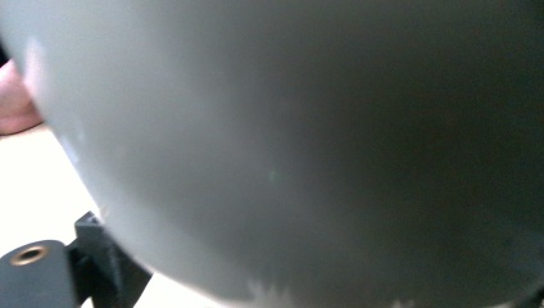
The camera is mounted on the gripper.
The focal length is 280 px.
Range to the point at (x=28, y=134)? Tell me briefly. 35 cm or so.
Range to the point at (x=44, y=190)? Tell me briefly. 26 cm or so.
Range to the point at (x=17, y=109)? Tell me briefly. 33 cm or so.
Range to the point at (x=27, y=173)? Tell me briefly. 28 cm or so.
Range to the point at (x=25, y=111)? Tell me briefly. 34 cm or so.
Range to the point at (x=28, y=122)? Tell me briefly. 35 cm or so.
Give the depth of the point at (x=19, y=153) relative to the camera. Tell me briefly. Somewhere near 31 cm.
